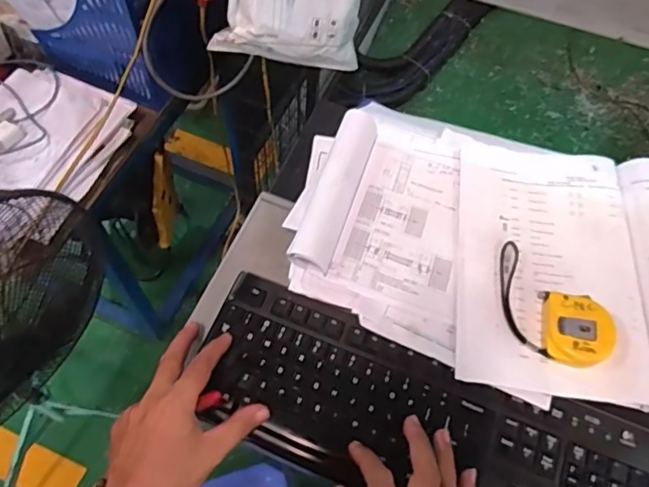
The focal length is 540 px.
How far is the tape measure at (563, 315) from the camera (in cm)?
55.9
